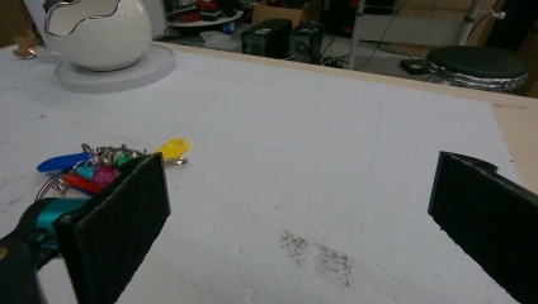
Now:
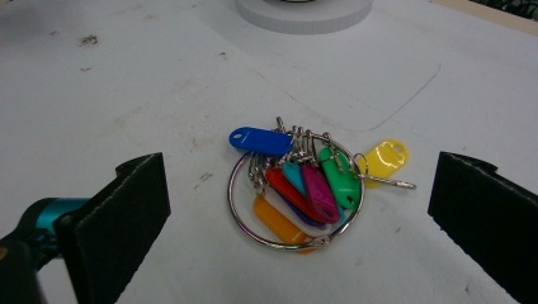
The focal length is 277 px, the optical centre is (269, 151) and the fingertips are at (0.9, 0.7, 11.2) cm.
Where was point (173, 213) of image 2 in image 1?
out of view
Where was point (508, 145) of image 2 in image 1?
[257, 125]
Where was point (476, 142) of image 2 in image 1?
[237, 128]
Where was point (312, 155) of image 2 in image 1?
[109, 160]
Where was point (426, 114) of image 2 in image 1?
[205, 120]
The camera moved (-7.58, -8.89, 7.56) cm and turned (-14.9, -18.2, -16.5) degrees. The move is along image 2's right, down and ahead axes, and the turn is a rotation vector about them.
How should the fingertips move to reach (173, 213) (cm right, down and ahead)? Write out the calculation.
In image 1: out of view, so can't triangulate
Depth by eye ≈ 17.5 cm
Right of the camera = (x − centre x) × depth / focal length = (173 − 269) × 17.5 / 277 = -6.1 cm
Down from the camera = (y − centre y) × depth / focal length = (213 − 151) × 17.5 / 277 = 3.9 cm
From the fingertips = (right, down, depth) − fingertips = (-6.1, 3.9, 17.5) − (0.9, 0.7, 11.2) = (-7.0, 3.2, 6.3) cm
Between the fingers? no
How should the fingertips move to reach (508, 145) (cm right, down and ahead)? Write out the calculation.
In image 1: (257, 125)
Lens distortion: small
Without the rotation = (257, 125) rotated by (14.9, 18.2, 16.5) degrees = (369, 57)
Shift in x = 369 − 508 = -139 px
Pixels from centre = 369 − 269 = 100 px
Depth = (focal length × move right − pixels from centre × move ahead) / shift = (277 × (-7.58) − 100 × 7.56) / (-139) = (-2099.66 − 756) / (-139) = -2855.66 / (-139) = 20.5 cm
Right of the camera ≈ 17.9 cm
Down from the camera ≈ -0.5 cm
From the fingertips = (right, down, depth) − fingertips = (17.9, -0.5, 20.5) − (0.9, 0.7, 11.2) = (17.0, -1.2, 9.3) cm
Between the fingers? no
